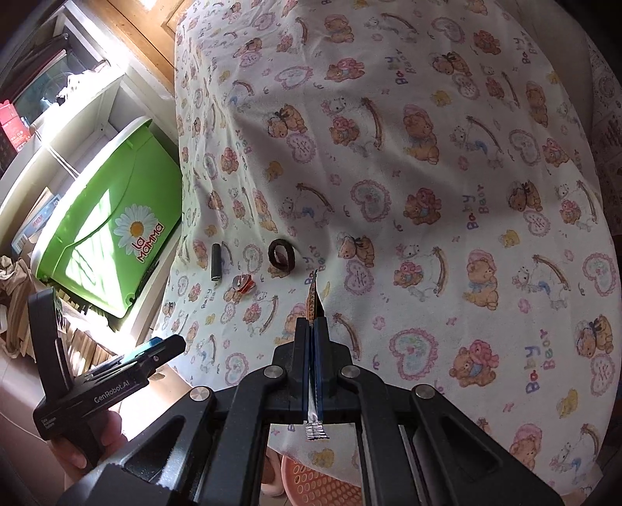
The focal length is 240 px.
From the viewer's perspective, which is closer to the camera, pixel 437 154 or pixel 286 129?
pixel 437 154

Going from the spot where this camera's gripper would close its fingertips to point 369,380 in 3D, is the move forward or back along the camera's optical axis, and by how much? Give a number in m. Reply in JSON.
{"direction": "back", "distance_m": 0.056}

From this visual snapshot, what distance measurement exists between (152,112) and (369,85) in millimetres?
548

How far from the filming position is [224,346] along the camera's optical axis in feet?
0.77

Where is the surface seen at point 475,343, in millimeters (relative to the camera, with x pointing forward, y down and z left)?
(119, 51, -104)

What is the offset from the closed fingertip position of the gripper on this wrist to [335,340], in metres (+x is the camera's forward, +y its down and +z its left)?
(0.041, 0.022, -0.017)

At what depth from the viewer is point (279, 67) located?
164mm

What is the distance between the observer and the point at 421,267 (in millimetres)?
172

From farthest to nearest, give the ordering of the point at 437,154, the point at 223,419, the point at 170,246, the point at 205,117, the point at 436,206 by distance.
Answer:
the point at 170,246
the point at 205,117
the point at 436,206
the point at 437,154
the point at 223,419

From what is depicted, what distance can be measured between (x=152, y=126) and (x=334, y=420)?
684 mm

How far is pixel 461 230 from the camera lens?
0.17m

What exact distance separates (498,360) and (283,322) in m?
0.18

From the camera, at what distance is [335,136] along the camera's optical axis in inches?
6.70

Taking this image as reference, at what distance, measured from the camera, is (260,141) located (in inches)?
7.60

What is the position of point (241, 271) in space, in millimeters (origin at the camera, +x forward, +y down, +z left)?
(290, 12, 86)

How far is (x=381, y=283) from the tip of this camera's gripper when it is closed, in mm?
79

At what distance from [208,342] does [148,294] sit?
0.28 metres

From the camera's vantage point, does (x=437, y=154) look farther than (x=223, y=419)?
Yes

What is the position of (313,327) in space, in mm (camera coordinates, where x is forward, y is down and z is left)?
(119, 33, -1)

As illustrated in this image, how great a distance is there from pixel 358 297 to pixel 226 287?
0.18 metres

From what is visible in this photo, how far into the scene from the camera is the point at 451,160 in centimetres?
14.5

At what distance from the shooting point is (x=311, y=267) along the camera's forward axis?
23.1 cm

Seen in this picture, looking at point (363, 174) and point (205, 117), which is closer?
point (363, 174)

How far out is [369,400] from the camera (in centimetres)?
6.3

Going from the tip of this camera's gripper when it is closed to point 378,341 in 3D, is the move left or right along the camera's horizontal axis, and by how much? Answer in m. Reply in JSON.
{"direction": "right", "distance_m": 0.047}

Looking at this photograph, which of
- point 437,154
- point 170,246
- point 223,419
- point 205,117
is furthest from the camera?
point 170,246

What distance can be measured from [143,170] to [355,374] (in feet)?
1.93
